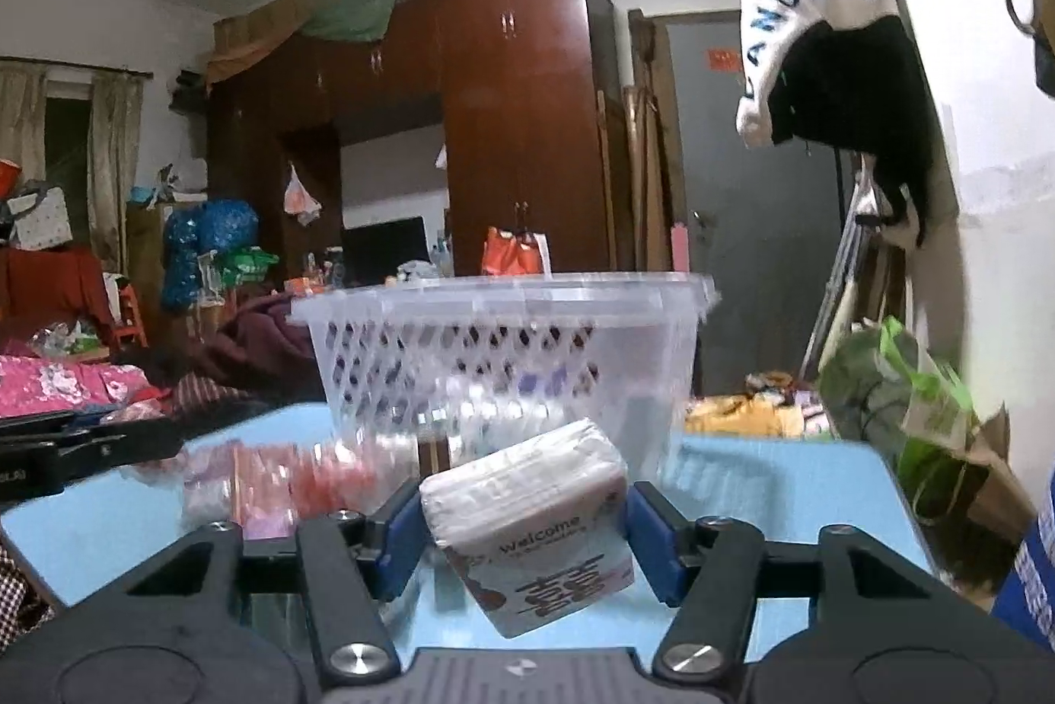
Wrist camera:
As the crow flies, the white basket at pixel (x=492, y=362) to the white tissue pack at pixel (x=530, y=520) is 209 mm.
Of the two, the white basket at pixel (x=492, y=362) and the white tissue pack at pixel (x=530, y=520), the farther is the white basket.
The width of the white tissue pack at pixel (x=530, y=520) is 41 mm.
